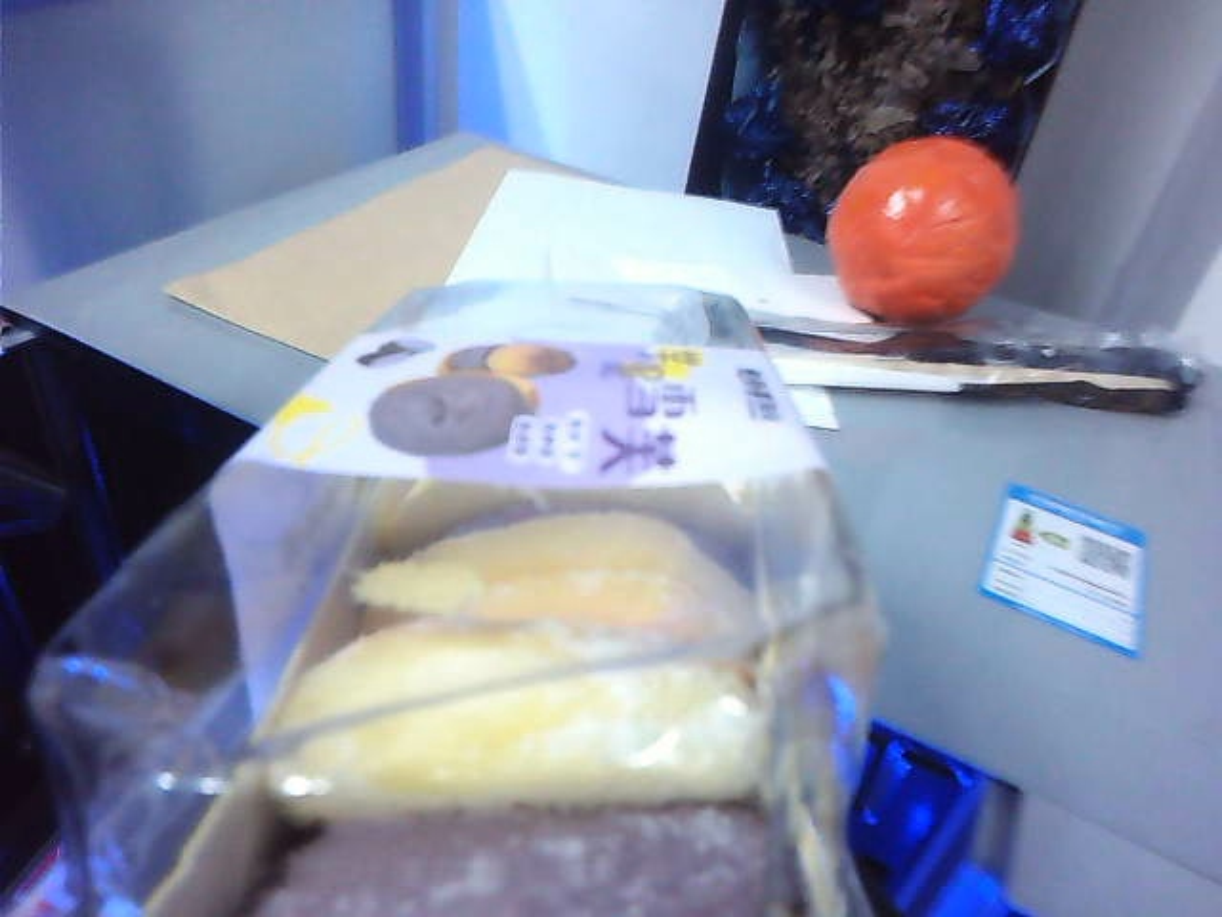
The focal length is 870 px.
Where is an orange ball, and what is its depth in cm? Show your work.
Location: (923, 228)
Edges: (924, 138), (924, 321)
Apparent span = 321 - 138 = 183 px
Real span ≈ 7.6 cm
Distance = focal length × real span / apparent span = 870 × 7.6 / 183 = 36.1 cm
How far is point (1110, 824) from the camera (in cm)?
20.4
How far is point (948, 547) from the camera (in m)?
0.28
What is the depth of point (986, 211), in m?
0.35
